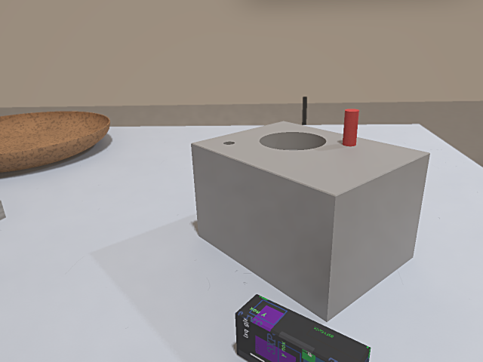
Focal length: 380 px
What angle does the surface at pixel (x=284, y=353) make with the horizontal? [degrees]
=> Approx. 90°
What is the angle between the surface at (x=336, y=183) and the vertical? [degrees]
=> Approx. 90°
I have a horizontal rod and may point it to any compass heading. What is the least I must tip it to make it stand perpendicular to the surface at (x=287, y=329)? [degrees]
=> Approx. 90°
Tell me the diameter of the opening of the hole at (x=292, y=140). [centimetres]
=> Approx. 4.5 centimetres
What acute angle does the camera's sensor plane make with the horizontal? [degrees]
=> Approx. 68°
